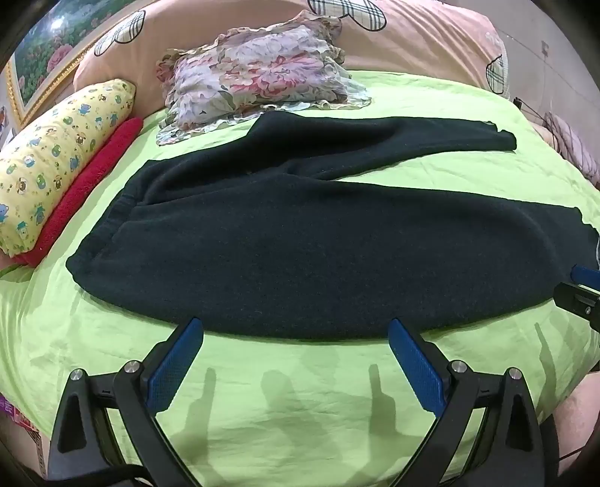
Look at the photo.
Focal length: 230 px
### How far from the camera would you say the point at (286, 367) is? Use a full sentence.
The point at (286, 367) appears at a camera distance of 0.133 m.

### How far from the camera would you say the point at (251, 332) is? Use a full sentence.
The point at (251, 332) appears at a camera distance of 0.146 m.

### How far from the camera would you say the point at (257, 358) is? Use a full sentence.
The point at (257, 358) appears at a camera distance of 0.138 m.

